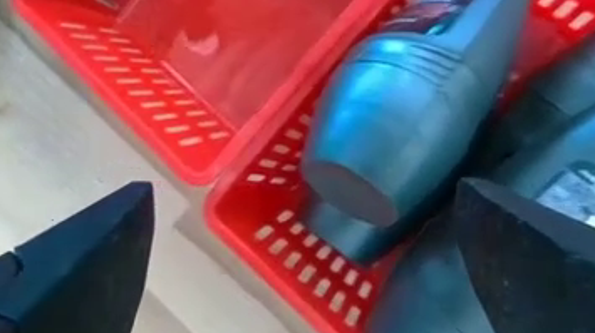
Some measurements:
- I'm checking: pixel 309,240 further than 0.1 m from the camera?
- Yep
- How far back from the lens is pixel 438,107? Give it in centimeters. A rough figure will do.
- 14 cm
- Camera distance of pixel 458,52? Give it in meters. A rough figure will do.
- 0.15 m
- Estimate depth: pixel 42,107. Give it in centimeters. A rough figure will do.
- 26 cm
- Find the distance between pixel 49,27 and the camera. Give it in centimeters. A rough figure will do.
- 20 cm
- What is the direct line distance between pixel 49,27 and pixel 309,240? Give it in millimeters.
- 129 mm
